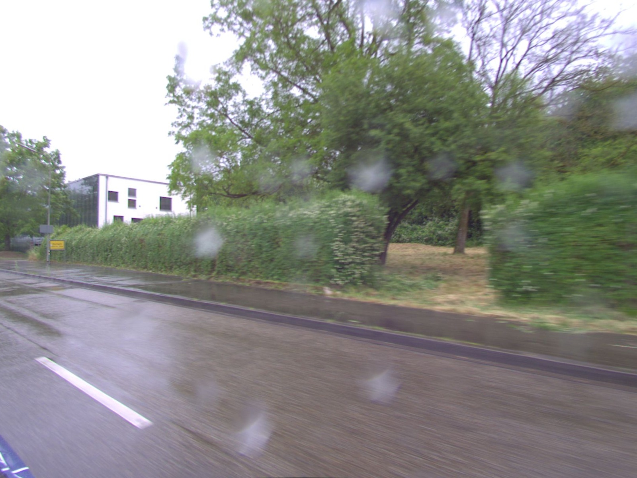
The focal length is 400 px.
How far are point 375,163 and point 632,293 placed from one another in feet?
24.8

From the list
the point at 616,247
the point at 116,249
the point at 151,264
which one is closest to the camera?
the point at 616,247

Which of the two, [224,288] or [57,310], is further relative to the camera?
[224,288]

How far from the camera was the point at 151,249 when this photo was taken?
59.7 ft

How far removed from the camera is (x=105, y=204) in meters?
49.6

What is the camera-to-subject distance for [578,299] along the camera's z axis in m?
6.98

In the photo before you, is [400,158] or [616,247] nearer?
[616,247]

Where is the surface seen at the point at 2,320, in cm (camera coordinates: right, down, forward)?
(-670, 167, 818)

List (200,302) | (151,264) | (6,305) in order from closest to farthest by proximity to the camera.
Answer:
(6,305) < (200,302) < (151,264)

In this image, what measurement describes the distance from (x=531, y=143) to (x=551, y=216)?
713 centimetres

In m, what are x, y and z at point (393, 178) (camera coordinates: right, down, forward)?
(2.45, -1.92, 13.15)

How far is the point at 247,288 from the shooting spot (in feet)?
40.9

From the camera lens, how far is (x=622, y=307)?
6.76 meters

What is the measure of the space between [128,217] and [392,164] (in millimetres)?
47703

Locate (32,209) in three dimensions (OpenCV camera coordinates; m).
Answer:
(-33.24, -3.32, 44.96)

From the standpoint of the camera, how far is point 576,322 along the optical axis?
6.48m

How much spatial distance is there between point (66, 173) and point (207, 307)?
4804cm

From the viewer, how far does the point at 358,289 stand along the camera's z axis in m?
10.1

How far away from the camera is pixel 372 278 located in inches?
425

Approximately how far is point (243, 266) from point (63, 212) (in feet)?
147

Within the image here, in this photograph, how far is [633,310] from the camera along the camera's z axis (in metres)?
6.53

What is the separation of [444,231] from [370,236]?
111 ft

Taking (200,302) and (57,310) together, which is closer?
(57,310)
